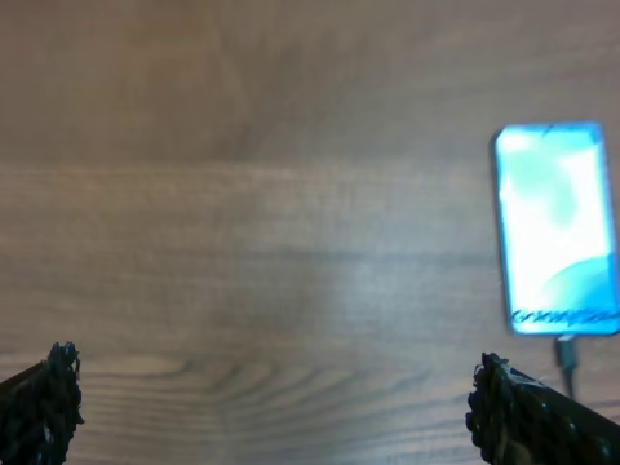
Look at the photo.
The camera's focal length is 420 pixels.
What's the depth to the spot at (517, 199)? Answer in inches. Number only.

13.0

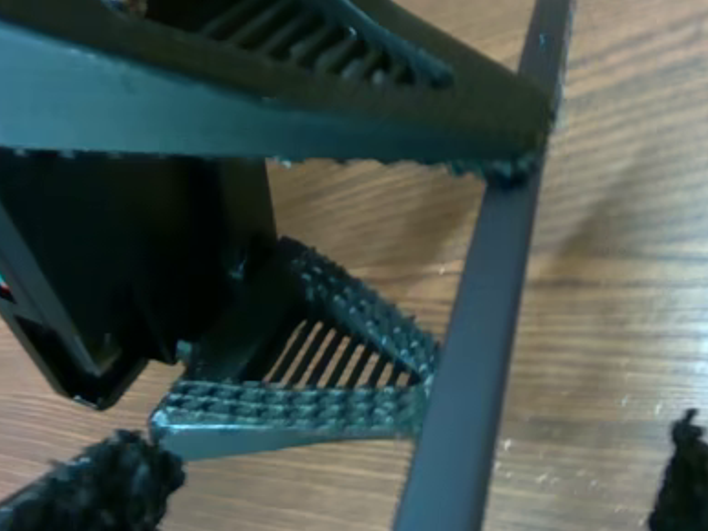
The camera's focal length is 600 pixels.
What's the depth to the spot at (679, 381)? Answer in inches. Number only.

8.8

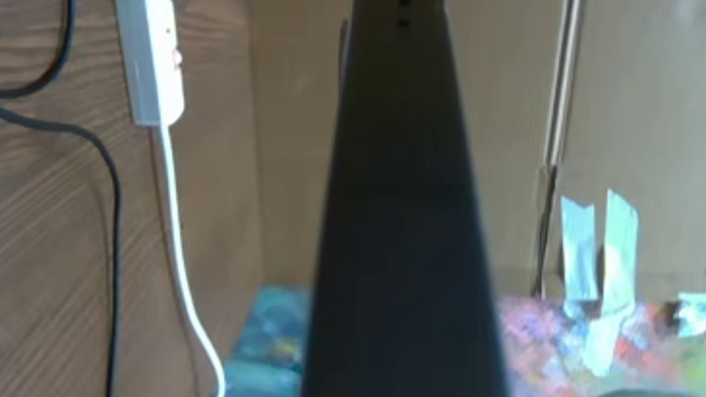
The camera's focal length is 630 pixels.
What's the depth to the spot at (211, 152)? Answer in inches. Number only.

28.6

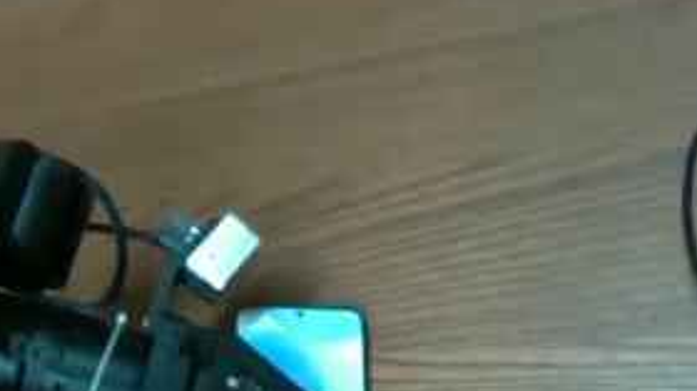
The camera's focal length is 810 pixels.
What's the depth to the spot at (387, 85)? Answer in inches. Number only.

21.7

